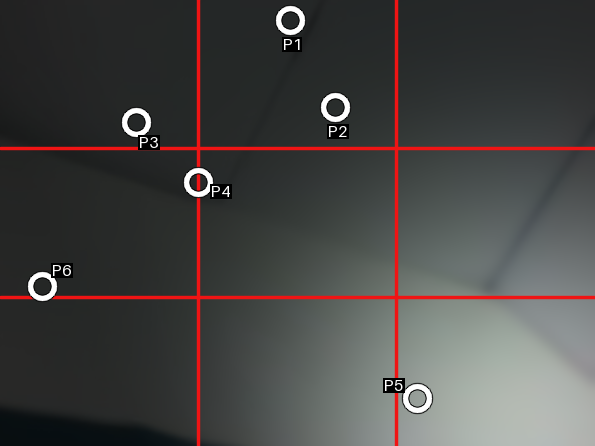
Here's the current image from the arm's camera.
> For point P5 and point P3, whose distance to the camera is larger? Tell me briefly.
Point P3.
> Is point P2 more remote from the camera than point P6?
yes
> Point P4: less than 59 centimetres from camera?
no
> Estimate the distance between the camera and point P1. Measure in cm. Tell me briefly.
Depth: 92 centimetres.
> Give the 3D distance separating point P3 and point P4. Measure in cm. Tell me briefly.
Approximately 9 centimetres.
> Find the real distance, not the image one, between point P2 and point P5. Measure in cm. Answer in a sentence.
The distance is about 33 centimetres.
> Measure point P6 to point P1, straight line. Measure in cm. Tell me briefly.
Roughly 40 centimetres.
